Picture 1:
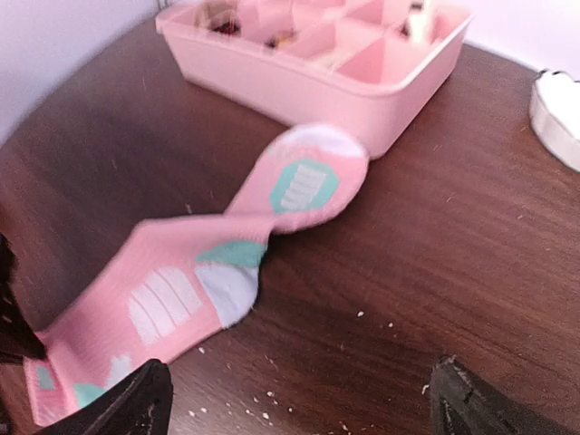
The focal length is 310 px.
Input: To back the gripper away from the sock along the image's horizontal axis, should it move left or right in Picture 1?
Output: right
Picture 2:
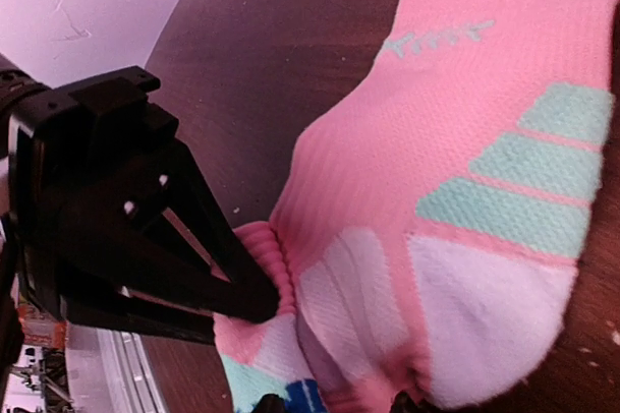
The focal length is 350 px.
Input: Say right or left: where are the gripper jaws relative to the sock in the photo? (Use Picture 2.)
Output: left
